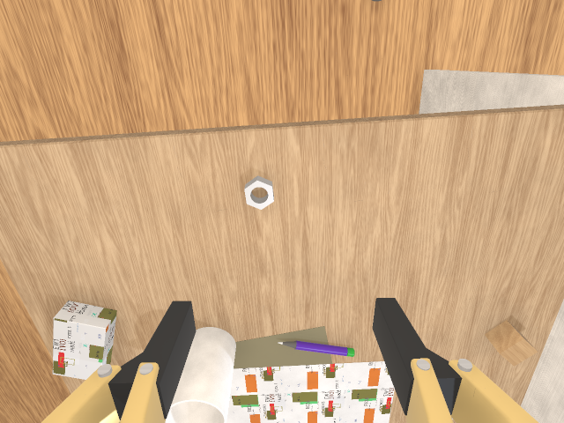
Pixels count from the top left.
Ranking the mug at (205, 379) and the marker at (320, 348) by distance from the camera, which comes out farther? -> The marker
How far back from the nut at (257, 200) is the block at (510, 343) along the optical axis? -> 81 millimeters
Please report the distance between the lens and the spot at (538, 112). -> 353 millimeters
